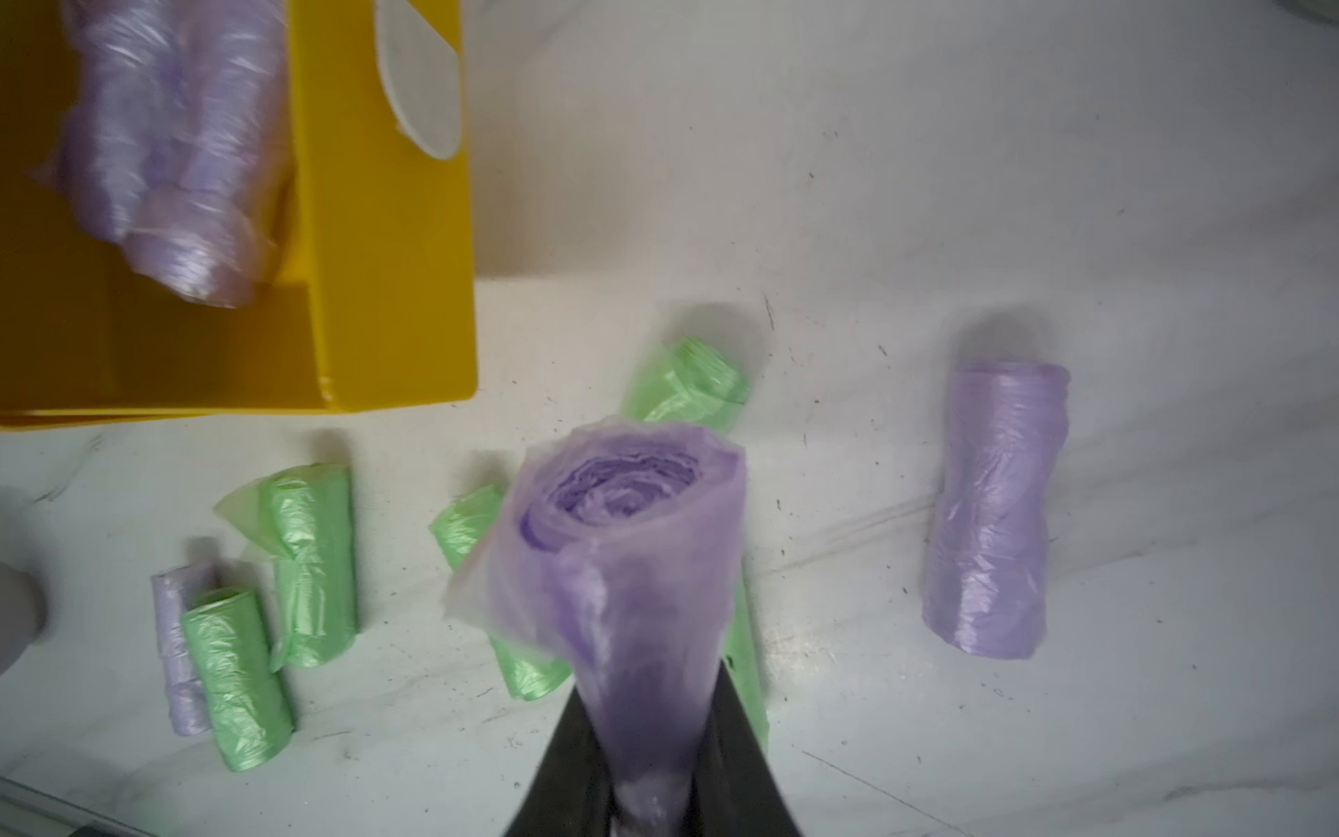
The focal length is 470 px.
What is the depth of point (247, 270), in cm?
18.1
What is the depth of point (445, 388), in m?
0.162
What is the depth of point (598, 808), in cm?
6.5
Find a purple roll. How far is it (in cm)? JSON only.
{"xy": [1006, 399], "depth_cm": 17.1}
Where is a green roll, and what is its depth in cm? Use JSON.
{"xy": [220, 626], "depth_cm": 30.2}
